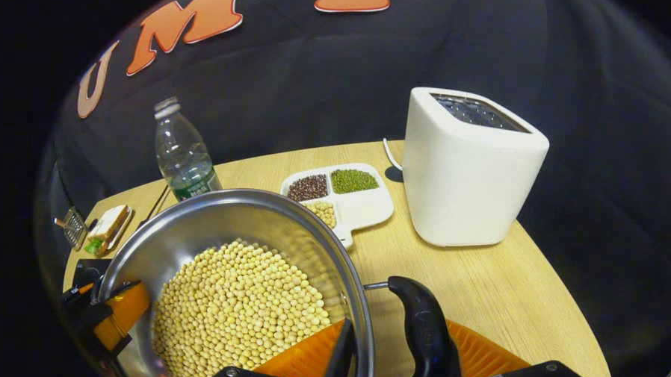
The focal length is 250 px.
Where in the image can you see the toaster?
[471, 169]

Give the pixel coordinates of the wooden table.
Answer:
[505, 295]

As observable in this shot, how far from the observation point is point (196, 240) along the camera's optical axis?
0.763 feet

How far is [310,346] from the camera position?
97 mm

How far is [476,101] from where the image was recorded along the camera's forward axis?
0.309 m

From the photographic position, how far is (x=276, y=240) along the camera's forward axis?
0.220 meters

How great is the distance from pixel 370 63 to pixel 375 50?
4.1cm

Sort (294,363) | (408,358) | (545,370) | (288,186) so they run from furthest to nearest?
1. (288,186)
2. (408,358)
3. (294,363)
4. (545,370)

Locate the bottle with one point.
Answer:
(181, 152)

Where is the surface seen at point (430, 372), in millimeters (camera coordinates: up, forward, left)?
(-94, 76, -40)

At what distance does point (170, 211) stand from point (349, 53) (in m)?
0.493

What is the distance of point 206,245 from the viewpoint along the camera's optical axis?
23.8cm

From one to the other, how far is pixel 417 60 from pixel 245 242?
1.825 ft

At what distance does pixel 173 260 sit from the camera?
0.220 metres

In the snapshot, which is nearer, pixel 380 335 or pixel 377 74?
pixel 380 335

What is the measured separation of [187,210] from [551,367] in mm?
301

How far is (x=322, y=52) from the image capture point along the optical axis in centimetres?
48.0

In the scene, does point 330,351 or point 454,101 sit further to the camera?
point 454,101

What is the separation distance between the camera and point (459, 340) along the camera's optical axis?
0.286ft

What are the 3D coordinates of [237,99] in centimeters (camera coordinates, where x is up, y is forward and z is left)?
(24.8, 52.3, 23.7)

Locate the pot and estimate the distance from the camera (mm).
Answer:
[206, 224], 232 mm
